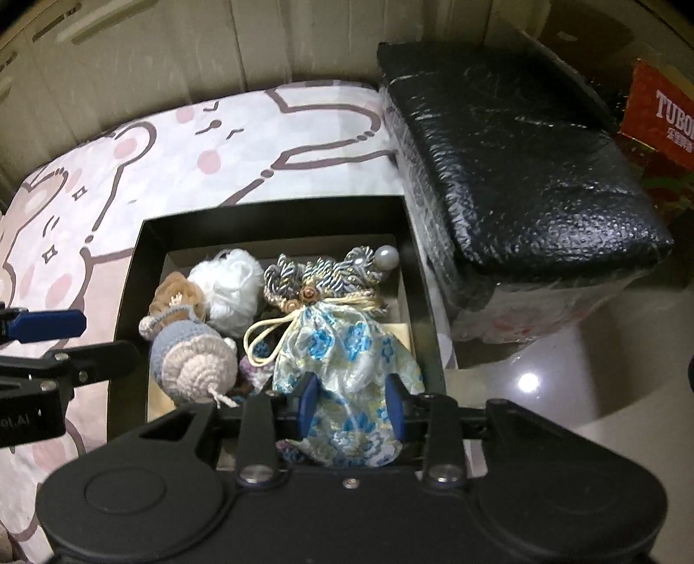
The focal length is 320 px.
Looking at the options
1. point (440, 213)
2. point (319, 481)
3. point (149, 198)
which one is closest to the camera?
point (319, 481)

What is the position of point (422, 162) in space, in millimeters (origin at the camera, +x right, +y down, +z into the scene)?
(52, -106, 222)

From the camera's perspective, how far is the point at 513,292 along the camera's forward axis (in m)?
0.20

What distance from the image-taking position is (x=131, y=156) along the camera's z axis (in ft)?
1.10

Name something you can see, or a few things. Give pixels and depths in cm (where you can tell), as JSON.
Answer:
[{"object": "blue-flowered satin drawstring pouch", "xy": [343, 347]}, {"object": "pearl bead", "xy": [387, 257], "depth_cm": 20.4}, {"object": "white yarn pompom", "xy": [230, 282], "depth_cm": 18.3}, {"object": "tan fabric flower", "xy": [174, 291], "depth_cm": 18.2}, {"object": "shallow black box", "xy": [130, 282]}]

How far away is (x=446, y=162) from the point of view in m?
0.21

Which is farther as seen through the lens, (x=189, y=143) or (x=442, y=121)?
(x=189, y=143)

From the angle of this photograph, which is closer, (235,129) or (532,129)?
(532,129)

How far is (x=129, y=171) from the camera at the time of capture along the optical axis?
0.32 m

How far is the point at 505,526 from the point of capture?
3.8cm

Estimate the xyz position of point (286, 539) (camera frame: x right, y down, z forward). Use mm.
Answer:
(-10, 37, 39)

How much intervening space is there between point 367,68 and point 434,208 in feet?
0.95

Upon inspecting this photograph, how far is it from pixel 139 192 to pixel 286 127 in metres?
0.19

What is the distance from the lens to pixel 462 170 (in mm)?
204

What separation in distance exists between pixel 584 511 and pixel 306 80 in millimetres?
486

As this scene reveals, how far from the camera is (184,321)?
16.4 centimetres

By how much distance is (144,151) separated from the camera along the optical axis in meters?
0.34

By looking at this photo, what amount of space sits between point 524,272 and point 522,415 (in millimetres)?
129
